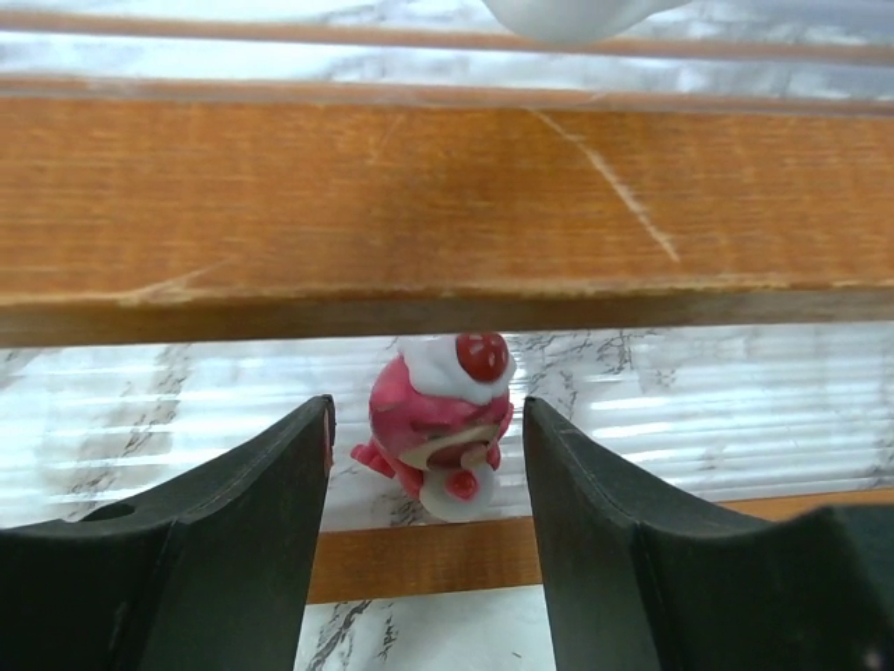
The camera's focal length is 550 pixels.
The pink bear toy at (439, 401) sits 25 millimeters from the gripper's fingertips.
